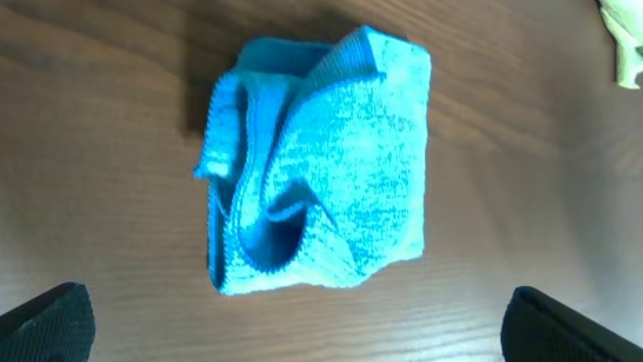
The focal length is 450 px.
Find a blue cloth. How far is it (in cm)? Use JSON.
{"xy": [312, 166], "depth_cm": 21.2}
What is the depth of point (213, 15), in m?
0.229
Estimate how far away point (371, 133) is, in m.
0.234
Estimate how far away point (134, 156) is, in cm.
20.7
